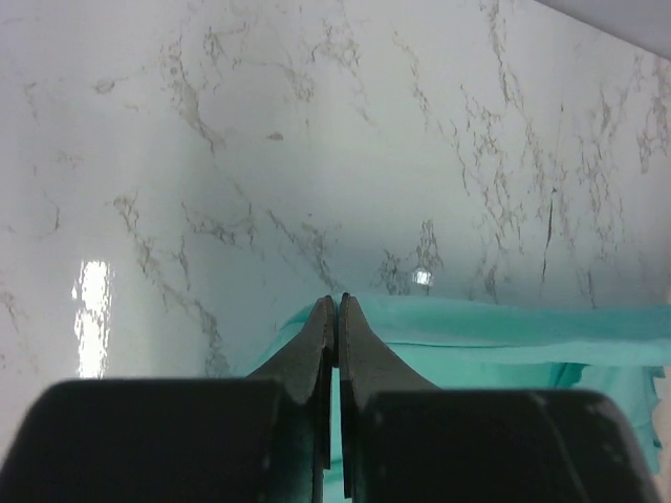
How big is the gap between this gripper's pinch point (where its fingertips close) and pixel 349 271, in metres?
0.185

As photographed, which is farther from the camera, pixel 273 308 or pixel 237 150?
pixel 273 308

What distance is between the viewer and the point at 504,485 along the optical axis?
0.094 feet

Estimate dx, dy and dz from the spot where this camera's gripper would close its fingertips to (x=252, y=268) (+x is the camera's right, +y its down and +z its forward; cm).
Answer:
(-6.4, -0.7, 15.2)

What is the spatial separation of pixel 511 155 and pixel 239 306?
28.8cm

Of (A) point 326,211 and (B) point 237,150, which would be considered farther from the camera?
(A) point 326,211

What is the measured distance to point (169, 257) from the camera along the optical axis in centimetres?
27.7

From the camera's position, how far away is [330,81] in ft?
1.025

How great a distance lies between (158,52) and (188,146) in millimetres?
61

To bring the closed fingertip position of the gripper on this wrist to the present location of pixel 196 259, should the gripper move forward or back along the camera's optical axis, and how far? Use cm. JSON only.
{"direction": "forward", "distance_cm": 13.5}

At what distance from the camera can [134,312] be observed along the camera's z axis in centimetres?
27.1

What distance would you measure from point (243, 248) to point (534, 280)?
0.982 ft

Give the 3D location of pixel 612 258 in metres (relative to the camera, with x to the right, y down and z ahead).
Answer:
(0.316, 0.006, 0.473)

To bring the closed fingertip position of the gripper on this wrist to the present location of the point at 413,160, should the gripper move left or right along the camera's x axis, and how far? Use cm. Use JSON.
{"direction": "right", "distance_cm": 6.3}

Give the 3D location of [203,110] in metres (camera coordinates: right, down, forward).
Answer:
(-0.093, -0.097, 0.277)

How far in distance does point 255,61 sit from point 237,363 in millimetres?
218

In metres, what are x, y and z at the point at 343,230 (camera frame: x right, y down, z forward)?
(0.001, -0.019, 0.328)

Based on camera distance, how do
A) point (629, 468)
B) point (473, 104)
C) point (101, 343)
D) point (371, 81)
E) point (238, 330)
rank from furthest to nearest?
point (473, 104)
point (371, 81)
point (238, 330)
point (101, 343)
point (629, 468)

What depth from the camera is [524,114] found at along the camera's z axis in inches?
15.59

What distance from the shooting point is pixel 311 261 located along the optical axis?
32.0 cm

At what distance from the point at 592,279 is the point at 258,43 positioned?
0.424 meters

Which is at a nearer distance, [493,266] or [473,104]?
[473,104]

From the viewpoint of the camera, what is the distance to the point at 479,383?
0.384 meters

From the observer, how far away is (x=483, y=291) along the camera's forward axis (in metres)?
0.395

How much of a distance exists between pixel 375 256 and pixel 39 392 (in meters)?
0.249

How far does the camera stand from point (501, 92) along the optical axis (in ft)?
1.252

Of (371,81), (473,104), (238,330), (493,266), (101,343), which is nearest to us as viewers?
(101,343)
